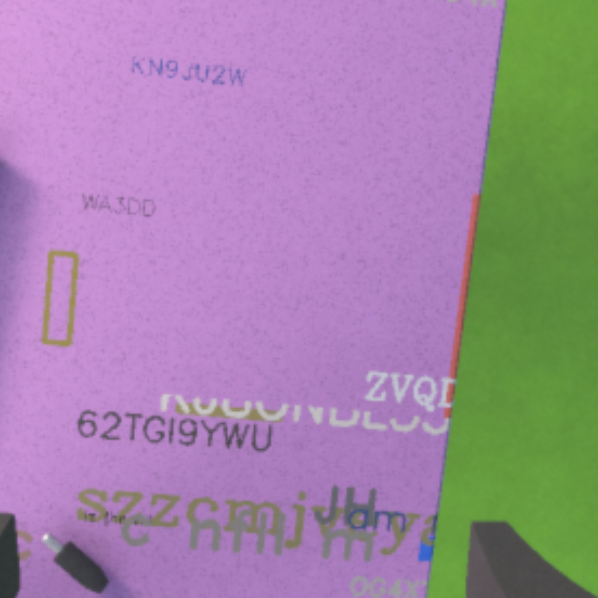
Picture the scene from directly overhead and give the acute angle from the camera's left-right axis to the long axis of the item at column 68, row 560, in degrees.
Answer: 45 degrees
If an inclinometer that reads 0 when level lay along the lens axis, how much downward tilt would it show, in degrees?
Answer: 79 degrees
